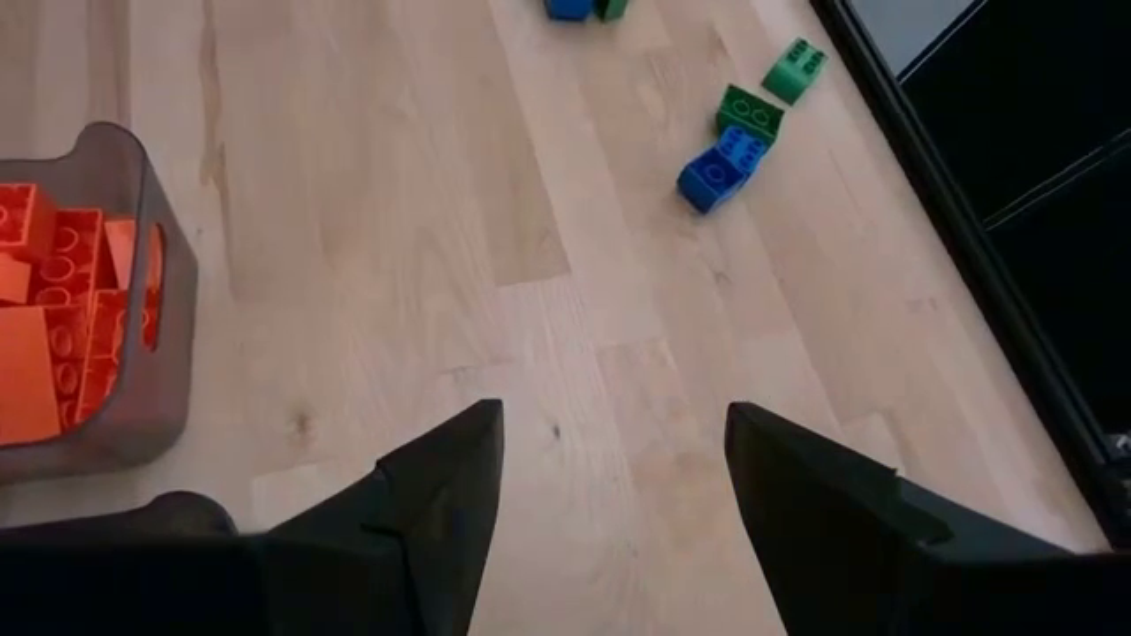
Before I do anything, I need to know how wide the blue block near (713,179) is. Reply in plain English. Answer: Around 0.04m across.
Find the depth of the blue block near (713,179). Reply in plain English. Answer: Roughly 0.38m.
Give the depth of the green studded plastic brick near (748,113) relative to the camera. Reply in plain English. Answer: That's 0.42m.
Measure how far the blue block near (713,179) and the green studded plastic brick near (748,113) are from each other. Reply in plain English. Answer: Roughly 0.08m in a straight line.
